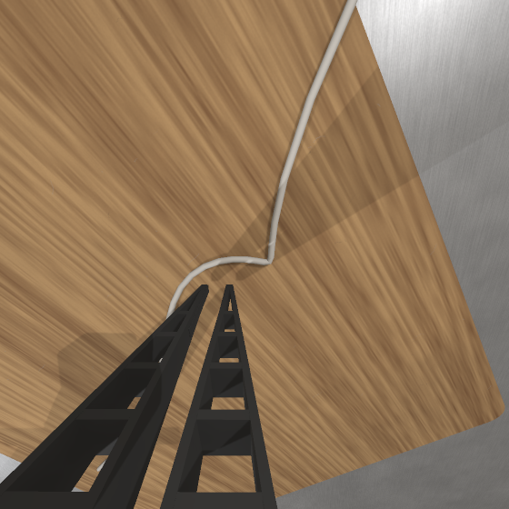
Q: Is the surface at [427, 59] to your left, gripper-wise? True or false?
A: False
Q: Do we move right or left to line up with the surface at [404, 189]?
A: right
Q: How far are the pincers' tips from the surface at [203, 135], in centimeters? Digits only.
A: 8.3
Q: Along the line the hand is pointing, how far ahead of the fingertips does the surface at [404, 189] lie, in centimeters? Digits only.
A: 0.8
